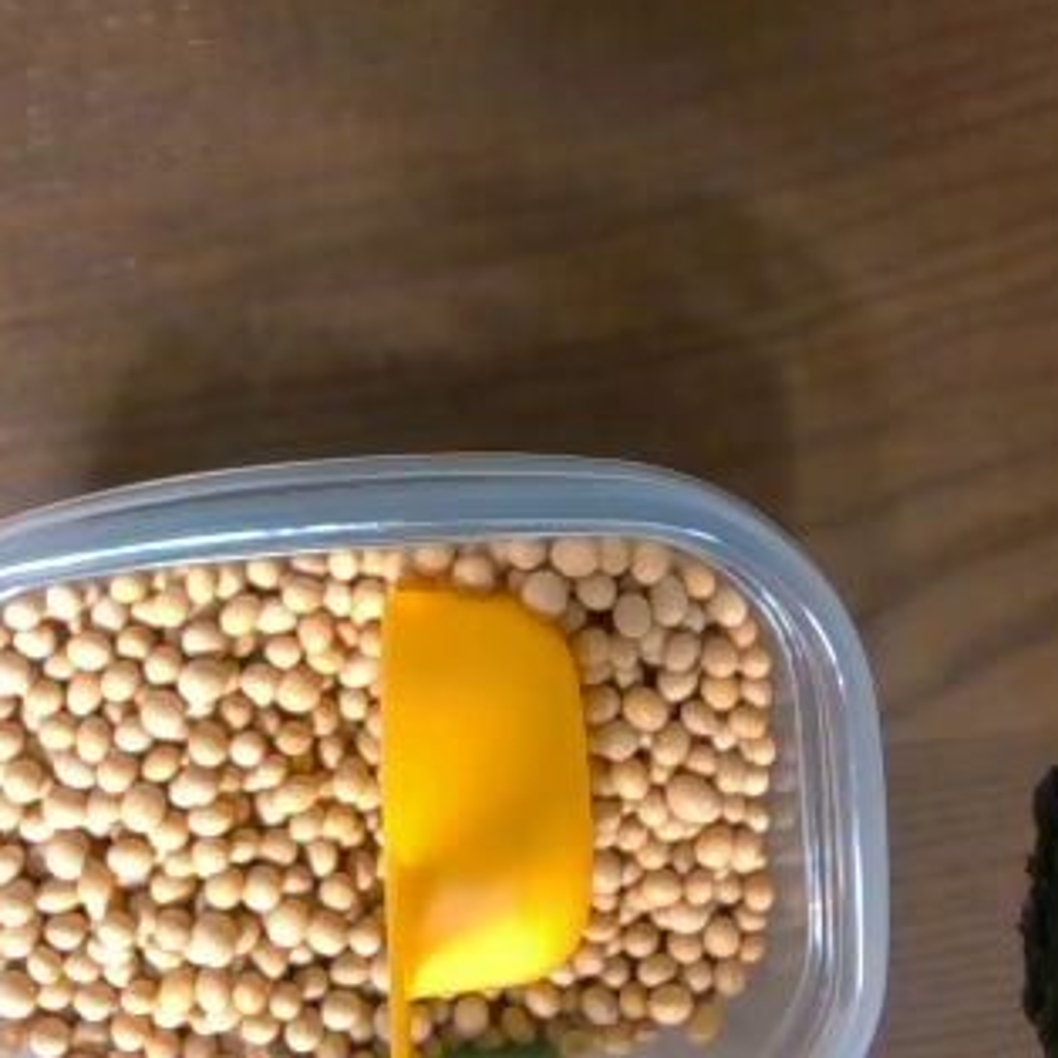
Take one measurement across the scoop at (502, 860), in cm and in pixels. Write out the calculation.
True size ≈ 3.2 cm
Opposite edges: (387, 865), (589, 857)
Size in pixels = √((589 − 387)² + (865 − 857)²) = 202 px
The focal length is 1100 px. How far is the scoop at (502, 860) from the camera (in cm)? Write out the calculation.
Distance = focal length × true size / size in pixels = 1100 × 3.2 / 202 = 17.4 cm
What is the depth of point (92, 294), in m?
0.226
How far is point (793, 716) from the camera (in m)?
0.175
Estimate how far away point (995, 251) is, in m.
0.222
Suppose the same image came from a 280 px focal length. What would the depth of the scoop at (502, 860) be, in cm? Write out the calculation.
Distance = focal length × true size / size in pixels = 280 × 3.2 / 202 = 4.4 cm
